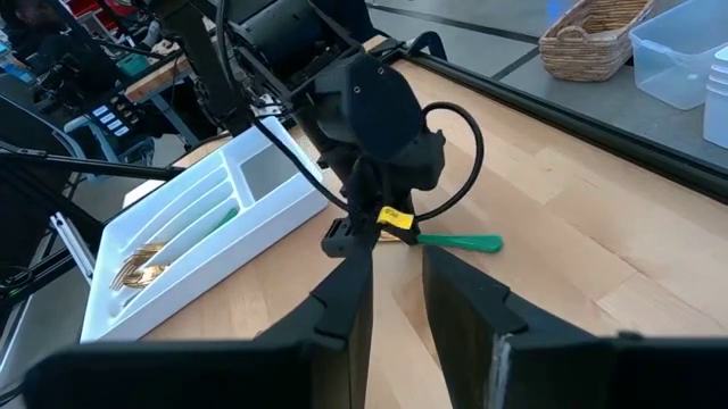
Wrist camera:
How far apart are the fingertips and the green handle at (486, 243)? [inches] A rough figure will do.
12 in
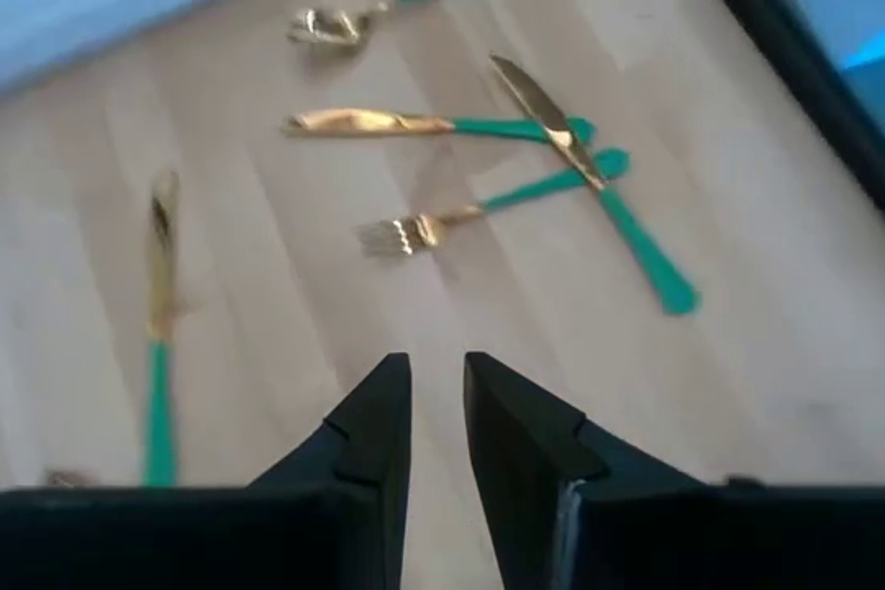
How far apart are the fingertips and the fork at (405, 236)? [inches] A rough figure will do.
11 in
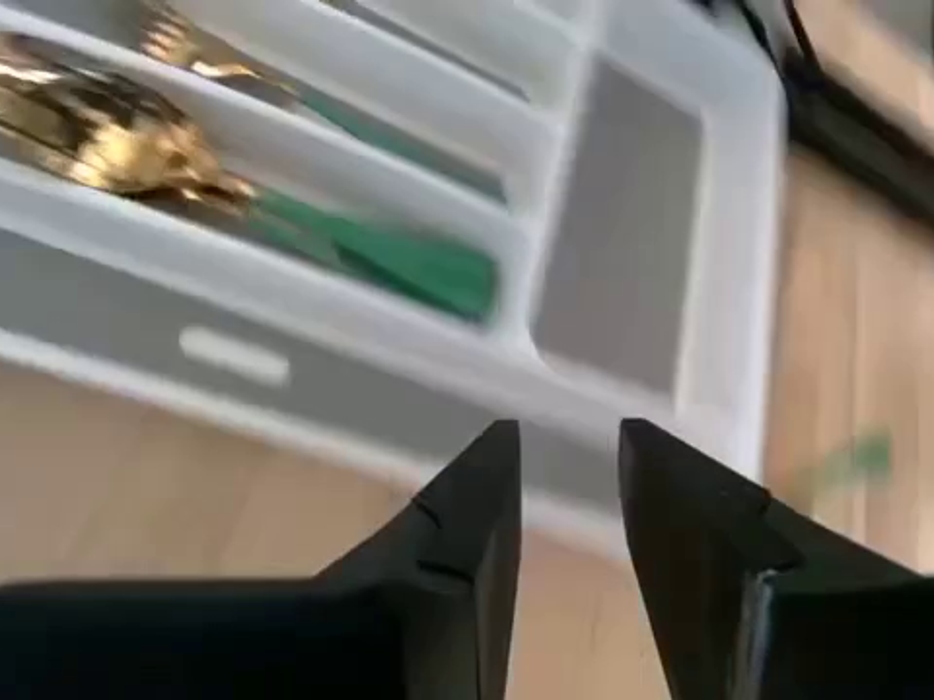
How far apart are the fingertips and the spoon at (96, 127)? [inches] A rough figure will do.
9 in
